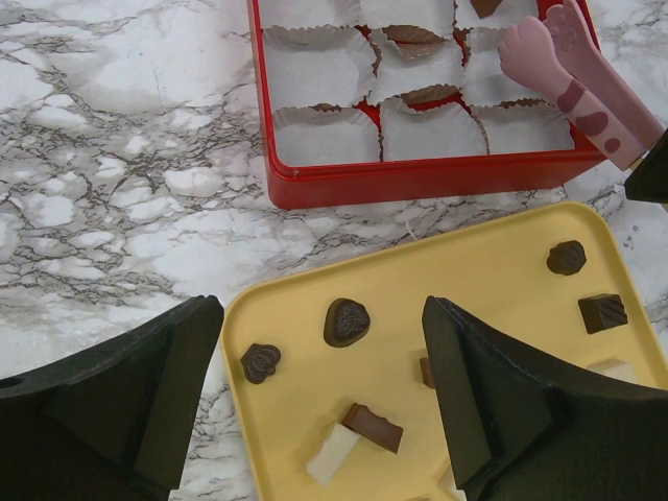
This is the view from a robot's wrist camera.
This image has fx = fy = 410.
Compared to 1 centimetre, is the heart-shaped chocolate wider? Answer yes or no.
Yes.
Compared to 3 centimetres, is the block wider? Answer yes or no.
No.
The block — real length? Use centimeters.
Approx. 3.6 centimetres.
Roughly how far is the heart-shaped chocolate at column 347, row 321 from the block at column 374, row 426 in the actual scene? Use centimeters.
Approx. 6.6 centimetres.
